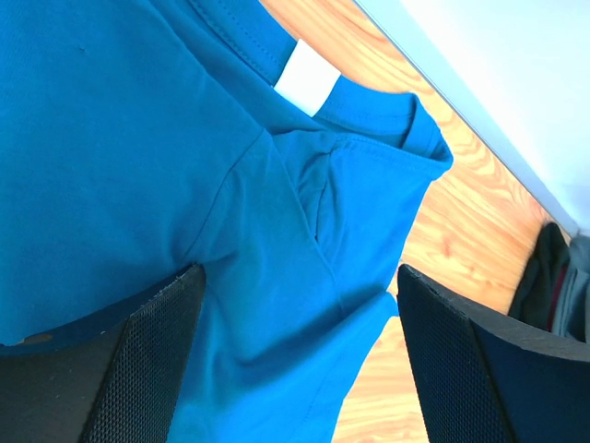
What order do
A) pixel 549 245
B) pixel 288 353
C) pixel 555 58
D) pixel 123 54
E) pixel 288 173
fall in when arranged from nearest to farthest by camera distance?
1. pixel 123 54
2. pixel 288 173
3. pixel 288 353
4. pixel 555 58
5. pixel 549 245

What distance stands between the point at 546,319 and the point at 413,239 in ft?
0.796

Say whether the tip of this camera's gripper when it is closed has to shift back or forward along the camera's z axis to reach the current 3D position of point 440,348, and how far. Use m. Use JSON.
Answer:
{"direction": "back", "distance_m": 0.047}

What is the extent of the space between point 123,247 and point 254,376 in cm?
8.7

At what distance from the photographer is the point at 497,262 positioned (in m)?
0.351

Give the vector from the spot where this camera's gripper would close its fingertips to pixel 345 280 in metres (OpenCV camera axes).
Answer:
(0.026, 0.011, 0.053)

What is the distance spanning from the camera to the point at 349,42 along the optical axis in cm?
17.6

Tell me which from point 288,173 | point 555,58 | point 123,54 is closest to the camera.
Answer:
point 123,54

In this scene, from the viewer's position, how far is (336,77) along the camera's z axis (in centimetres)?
17.0

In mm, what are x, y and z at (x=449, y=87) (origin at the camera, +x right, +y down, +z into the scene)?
(99, -91, 238)

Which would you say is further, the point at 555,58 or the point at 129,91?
the point at 555,58

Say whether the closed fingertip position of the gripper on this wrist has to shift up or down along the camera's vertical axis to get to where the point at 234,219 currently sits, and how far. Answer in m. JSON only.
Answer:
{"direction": "up", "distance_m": 0.022}

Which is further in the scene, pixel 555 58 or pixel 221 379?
pixel 555 58

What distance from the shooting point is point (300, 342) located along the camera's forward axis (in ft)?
0.609

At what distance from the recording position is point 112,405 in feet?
0.258

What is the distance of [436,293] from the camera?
109mm

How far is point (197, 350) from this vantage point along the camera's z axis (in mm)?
153

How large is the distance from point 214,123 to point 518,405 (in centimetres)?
12.4

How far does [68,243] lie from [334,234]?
0.117 meters

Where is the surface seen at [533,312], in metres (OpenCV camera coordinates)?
(0.252, 0.096, 0.387)

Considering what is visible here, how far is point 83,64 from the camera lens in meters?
0.110

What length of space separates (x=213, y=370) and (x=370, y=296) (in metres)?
0.103

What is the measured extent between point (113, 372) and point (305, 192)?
0.368 feet

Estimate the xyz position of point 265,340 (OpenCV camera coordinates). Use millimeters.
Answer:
(-17, 55, 172)

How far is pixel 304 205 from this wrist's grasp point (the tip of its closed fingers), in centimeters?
3.7

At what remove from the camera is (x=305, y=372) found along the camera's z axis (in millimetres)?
188

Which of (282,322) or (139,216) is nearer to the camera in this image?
(139,216)
